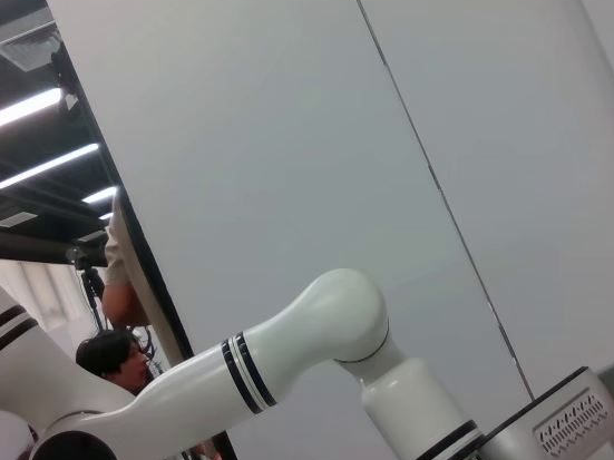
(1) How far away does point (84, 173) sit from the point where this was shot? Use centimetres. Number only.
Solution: 479.5
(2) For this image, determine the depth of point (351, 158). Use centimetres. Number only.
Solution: 95.0
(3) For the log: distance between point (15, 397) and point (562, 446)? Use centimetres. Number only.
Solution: 40.4
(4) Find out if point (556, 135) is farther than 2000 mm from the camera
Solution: no
